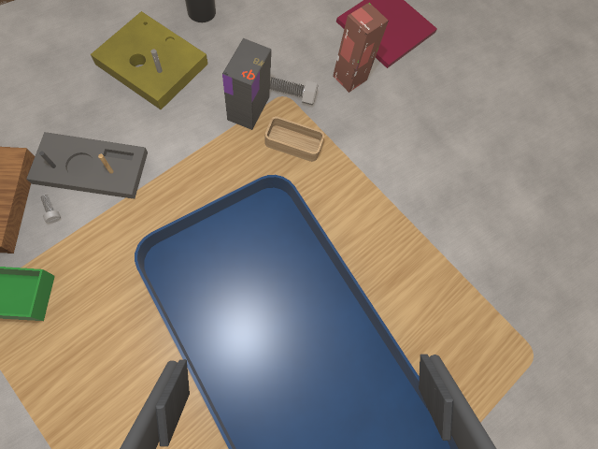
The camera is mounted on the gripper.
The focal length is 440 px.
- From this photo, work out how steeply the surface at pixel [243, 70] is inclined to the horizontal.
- 0°
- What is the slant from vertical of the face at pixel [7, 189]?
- 90°
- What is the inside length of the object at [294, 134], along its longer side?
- 6 centimetres
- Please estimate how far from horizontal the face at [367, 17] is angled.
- 0°
